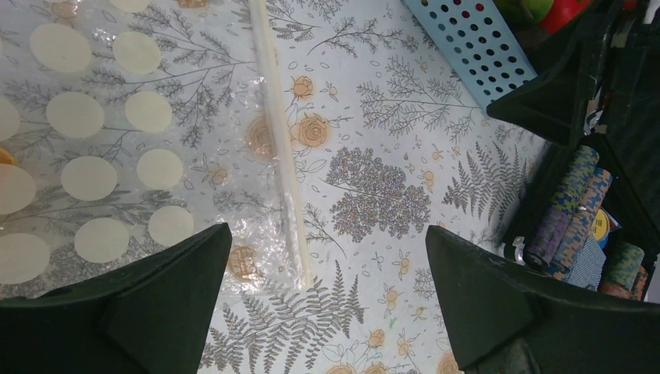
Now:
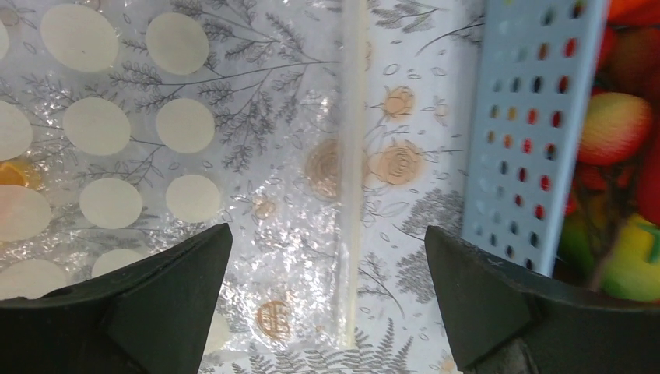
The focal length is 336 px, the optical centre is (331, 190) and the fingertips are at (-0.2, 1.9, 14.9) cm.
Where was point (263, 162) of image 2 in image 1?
[212, 137]
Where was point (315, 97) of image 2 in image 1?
[244, 87]
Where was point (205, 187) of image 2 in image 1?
[169, 159]
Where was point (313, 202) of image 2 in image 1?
[255, 166]
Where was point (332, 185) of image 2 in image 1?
[268, 150]
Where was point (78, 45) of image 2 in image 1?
[60, 52]
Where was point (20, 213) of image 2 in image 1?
[8, 190]
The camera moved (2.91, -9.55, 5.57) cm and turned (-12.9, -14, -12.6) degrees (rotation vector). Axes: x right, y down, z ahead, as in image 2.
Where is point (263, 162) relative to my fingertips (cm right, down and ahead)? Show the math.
Same point in image 1: (212, 137)
Lens distortion: small
Without the rotation = (212, 137) rotated by (12.9, 14, 12.6) degrees = (316, 44)
Disparity in y = 44 - 162 = -118 px
Pixels from centre = 44 - 190 = -146 px
Depth = (focal length * move down - pixels from centre * move ahead) / disparity = (336 * (-9.55) - (-146) * 5.57) / (-118) = (-3208.8 - (-813.22)) / (-118) = -2395.58 / (-118) = 20.3 cm
Right of the camera = (x - centre x) * depth / focal length = (263 - 331) * 20.3 / 336 = -4.1 cm
Down from the camera = (y - centre y) * depth / focal length = (162 - 190) * 20.3 / 336 = -1.7 cm
From the fingertips = (right, down, depth) - fingertips = (-4.1, -1.7, 20.3) - (-0.2, 1.9, 14.9) = (-3.9, -3.6, 5.4) cm
Is that point where the fingertips would close? no
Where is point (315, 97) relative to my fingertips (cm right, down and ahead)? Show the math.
Same point in image 1: (244, 87)
Lens distortion: small
Without the rotation = (244, 87) rotated by (12.9, 14, 12.6) degrees = (358, -9)
Disparity in y = -9 - 97 = -106 px
Pixels from centre = -9 - 190 = -199 px
Depth = (focal length * move down - pixels from centre * move ahead) / disparity = (336 * (-9.55) - (-199) * 5.57) / (-106) = (-3208.8 - (-1108.43)) / (-106) = -2100.37 / (-106) = 19.8 cm
Right of the camera = (x - centre x) * depth / focal length = (315 - 331) * 19.8 / 336 = -0.9 cm
Down from the camera = (y - centre y) * depth / focal length = (97 - 190) * 19.8 / 336 = -5.5 cm
From the fingertips = (right, down, depth) - fingertips = (-0.9, -5.5, 19.8) - (-0.2, 1.9, 14.9) = (-0.7, -7.4, 4.9) cm
Is that point where the fingertips would close? no
